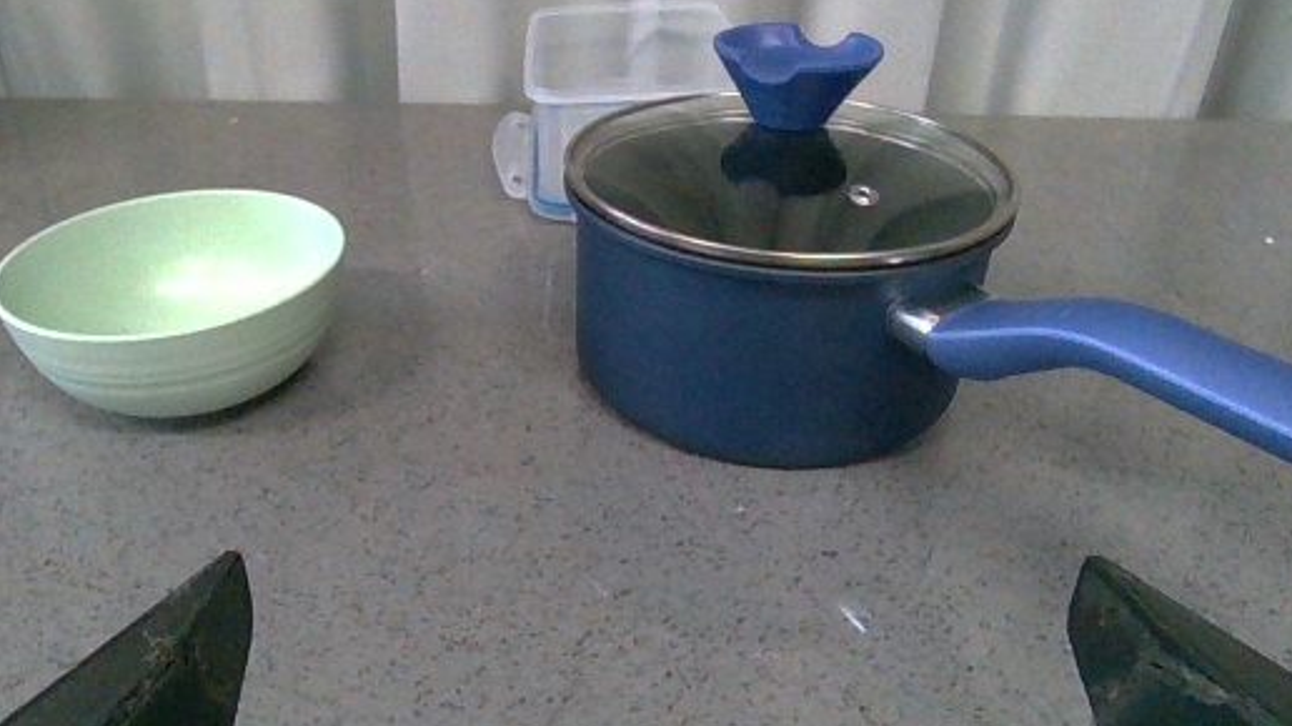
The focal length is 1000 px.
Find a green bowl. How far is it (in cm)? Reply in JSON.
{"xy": [184, 301], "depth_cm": 44.6}
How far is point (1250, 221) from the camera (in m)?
0.556
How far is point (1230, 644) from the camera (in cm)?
8.4
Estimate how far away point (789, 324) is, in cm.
31.8
